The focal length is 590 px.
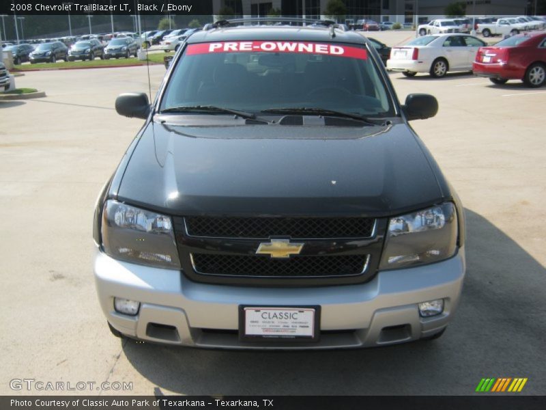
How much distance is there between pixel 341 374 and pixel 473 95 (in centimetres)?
1327

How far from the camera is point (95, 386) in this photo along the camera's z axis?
316cm

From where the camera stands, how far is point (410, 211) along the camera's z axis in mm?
2930

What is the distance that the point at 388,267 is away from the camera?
2893 mm

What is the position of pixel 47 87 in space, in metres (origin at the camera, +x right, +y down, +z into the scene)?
(-7.77, -4.05, 20.47)

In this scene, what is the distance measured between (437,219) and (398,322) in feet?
1.85

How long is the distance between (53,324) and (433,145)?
6911 mm

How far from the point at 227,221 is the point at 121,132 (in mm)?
8487

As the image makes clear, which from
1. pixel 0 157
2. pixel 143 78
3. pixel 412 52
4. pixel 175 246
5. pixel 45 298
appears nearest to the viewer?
pixel 175 246

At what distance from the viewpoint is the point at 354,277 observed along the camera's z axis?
285cm

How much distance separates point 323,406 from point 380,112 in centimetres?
208

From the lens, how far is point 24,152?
904 cm

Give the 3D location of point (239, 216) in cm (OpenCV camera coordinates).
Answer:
(-16, 6, 281)

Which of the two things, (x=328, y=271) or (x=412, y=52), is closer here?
(x=328, y=271)

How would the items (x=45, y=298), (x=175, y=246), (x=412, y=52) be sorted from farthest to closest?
1. (x=412, y=52)
2. (x=45, y=298)
3. (x=175, y=246)

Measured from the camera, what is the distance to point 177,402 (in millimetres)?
3041

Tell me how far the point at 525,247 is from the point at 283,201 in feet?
10.4

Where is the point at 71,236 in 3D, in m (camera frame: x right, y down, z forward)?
(-1.85, 0.28, 5.45)

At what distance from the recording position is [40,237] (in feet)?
17.7

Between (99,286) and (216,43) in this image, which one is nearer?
(99,286)

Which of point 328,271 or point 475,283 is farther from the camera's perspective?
point 475,283

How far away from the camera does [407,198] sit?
2961 millimetres

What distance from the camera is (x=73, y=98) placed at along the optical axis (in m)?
16.5
